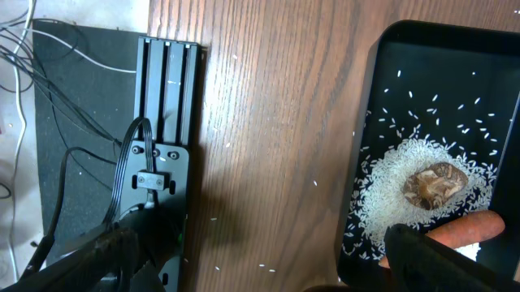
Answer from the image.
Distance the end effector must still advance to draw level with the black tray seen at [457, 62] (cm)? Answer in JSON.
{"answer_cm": 21}
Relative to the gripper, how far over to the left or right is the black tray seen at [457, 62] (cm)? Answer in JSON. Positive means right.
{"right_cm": 20}
